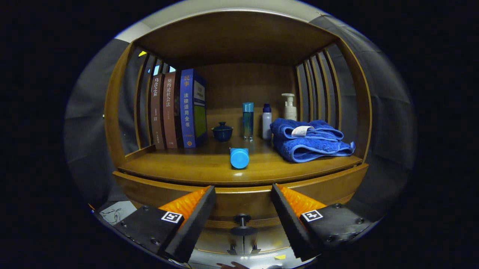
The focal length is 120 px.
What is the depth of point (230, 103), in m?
0.484
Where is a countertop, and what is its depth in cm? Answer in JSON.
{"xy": [187, 164], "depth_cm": 22.6}
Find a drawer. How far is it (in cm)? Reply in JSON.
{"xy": [243, 200], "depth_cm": 14.0}
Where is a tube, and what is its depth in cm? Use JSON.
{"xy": [240, 158], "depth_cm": 20.5}
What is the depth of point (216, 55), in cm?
37.1
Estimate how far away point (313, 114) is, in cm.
38.9
